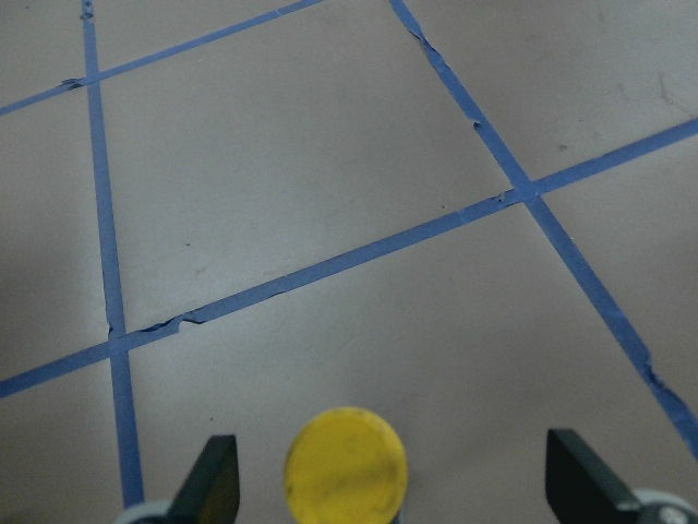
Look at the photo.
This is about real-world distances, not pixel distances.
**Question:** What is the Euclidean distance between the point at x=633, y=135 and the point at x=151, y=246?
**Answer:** 11.5 inches.

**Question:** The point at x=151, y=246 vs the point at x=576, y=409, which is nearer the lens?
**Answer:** The point at x=576, y=409.

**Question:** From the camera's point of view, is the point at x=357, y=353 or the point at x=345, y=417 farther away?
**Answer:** The point at x=357, y=353.

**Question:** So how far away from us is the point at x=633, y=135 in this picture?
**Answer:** 11.5 inches.

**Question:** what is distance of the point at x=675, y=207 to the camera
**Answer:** 10.4 inches.

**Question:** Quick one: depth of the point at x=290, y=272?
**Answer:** 11.2 inches.

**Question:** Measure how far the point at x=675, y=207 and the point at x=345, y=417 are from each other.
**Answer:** 8.4 inches.

